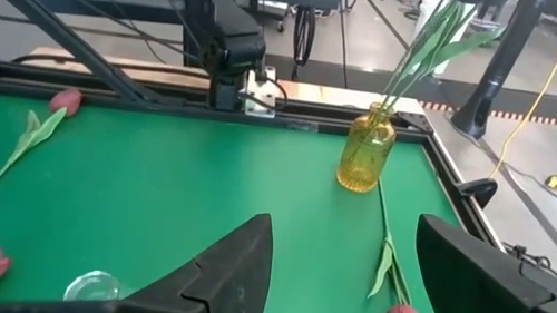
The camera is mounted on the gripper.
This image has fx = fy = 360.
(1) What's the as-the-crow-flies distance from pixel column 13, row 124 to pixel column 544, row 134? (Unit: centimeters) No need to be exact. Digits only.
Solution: 327
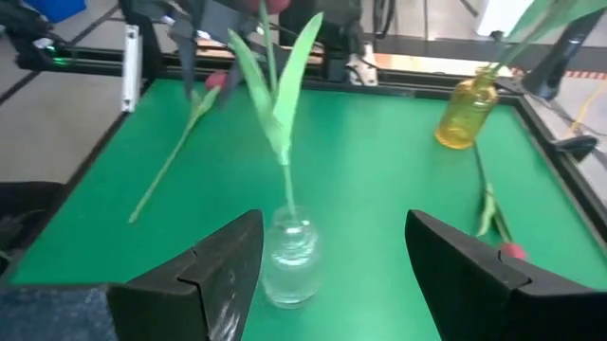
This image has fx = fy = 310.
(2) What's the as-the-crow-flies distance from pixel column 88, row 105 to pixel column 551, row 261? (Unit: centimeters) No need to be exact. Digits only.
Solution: 228
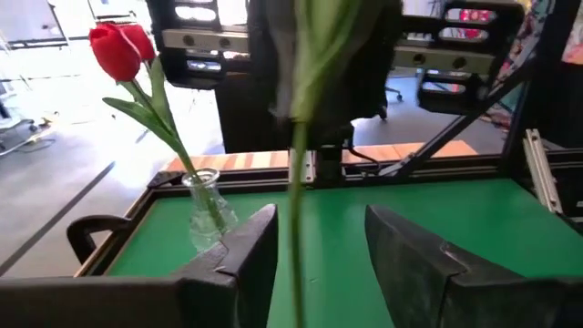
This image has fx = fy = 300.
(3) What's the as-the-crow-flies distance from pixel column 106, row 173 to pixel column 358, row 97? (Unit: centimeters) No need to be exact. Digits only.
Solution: 286
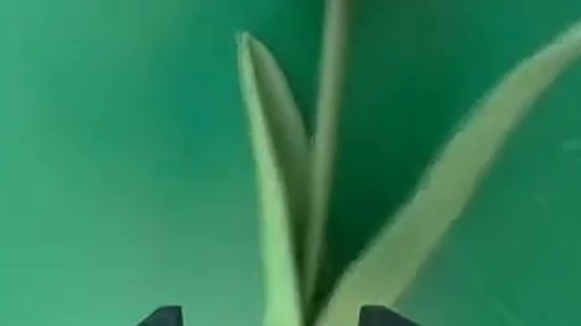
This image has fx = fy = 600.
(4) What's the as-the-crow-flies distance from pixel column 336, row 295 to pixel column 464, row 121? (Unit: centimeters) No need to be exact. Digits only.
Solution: 4
